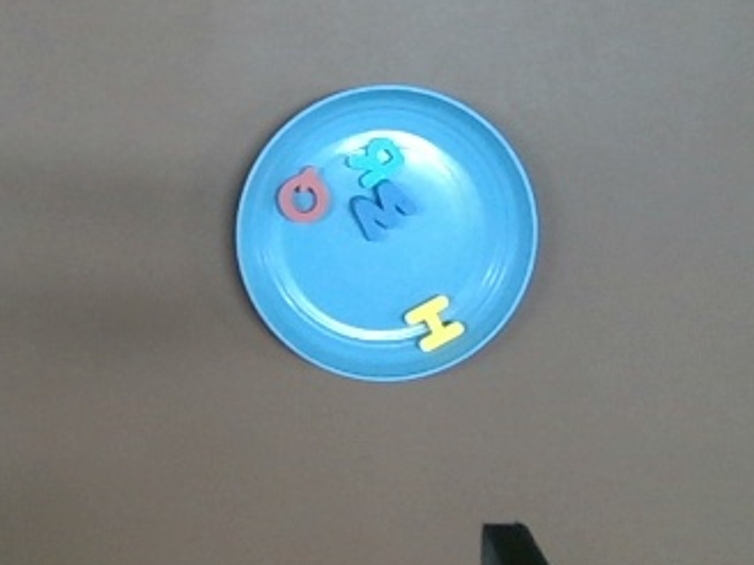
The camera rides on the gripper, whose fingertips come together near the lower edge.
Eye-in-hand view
<question>how much to nudge the hand left or right for the blue plate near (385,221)
Report lengths in millimeters.</question>
<answer>right by 84</answer>
<question>how much further forward from the jaw tips to the blue plate
Report lengths in millimeters.</question>
<answer>436</answer>
